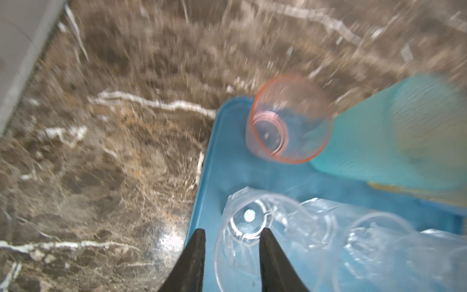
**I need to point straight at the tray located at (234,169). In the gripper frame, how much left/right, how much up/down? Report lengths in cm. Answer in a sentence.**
You'd move 0.5cm to the right and 3.3cm down.

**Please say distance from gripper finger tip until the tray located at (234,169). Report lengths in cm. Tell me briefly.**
12.0cm away.

